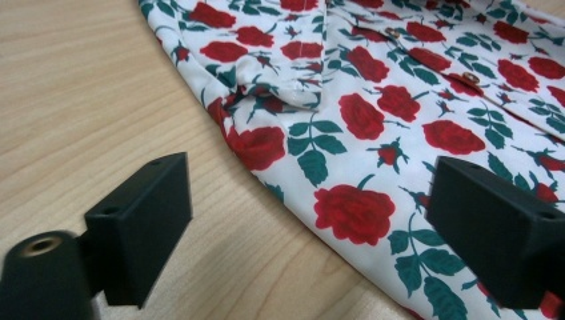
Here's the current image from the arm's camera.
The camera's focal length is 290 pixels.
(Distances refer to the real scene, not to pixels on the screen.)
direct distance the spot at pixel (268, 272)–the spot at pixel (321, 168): 2.1 inches
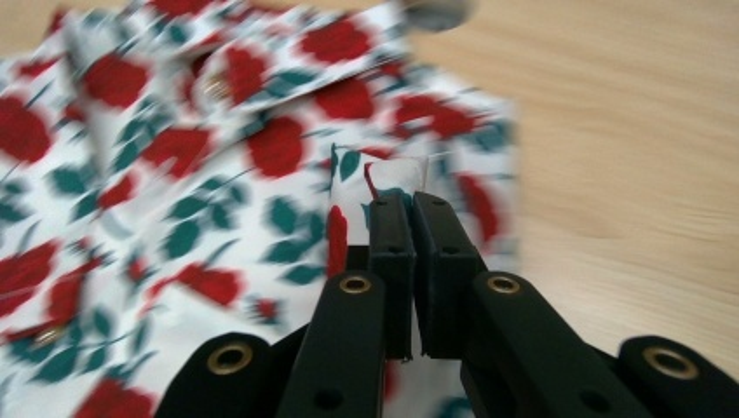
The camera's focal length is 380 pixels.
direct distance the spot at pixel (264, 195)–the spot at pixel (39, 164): 4.3 inches
